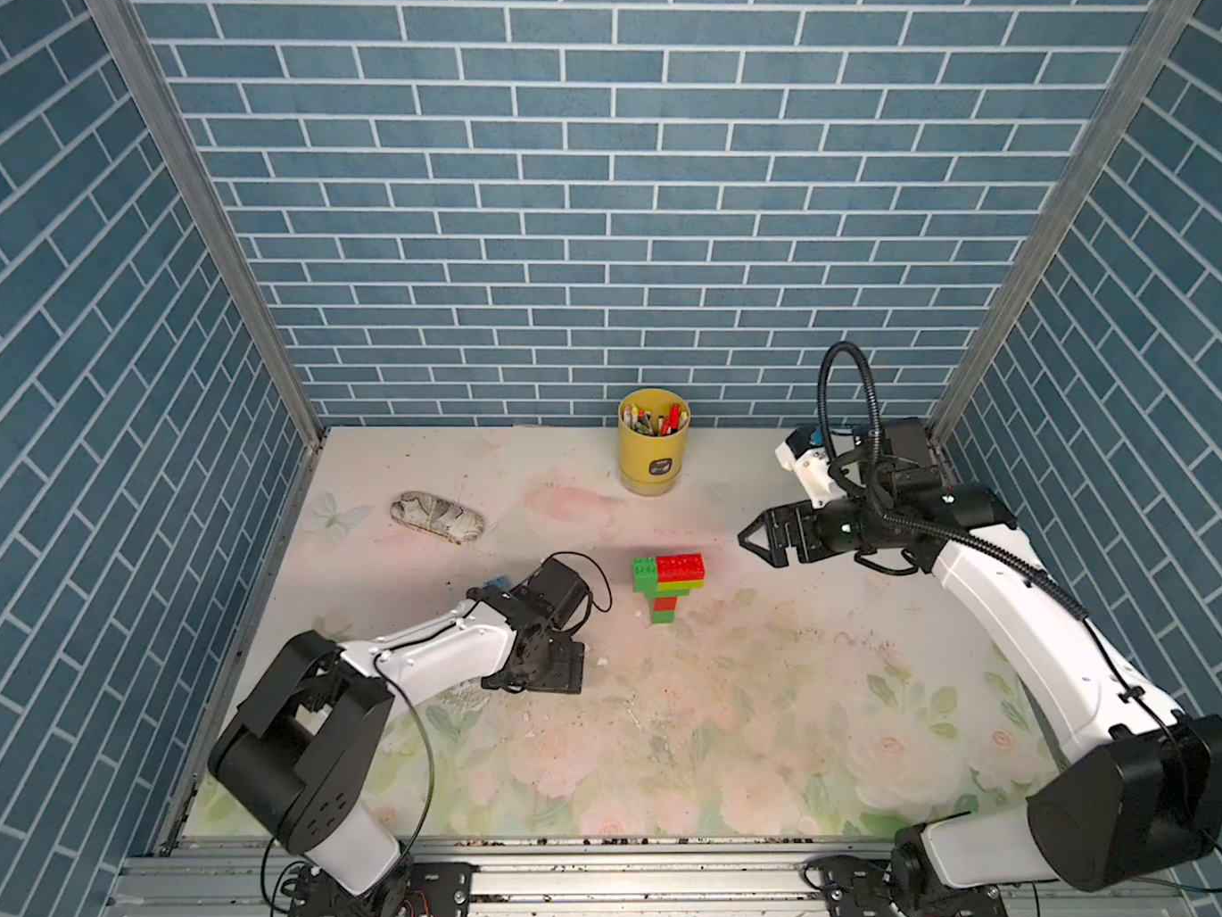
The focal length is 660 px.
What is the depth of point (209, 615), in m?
0.946
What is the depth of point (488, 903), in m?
0.762
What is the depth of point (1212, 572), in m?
0.714
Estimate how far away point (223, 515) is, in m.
0.991
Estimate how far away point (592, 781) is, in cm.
84.0
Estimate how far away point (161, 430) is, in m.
0.842
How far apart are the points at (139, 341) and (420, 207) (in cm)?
40.2
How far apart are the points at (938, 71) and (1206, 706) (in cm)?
80.0
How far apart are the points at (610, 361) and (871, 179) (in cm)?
48.1
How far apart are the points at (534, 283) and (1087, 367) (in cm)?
79.8
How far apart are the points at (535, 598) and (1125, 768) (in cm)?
51.9
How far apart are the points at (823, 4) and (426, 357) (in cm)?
75.6
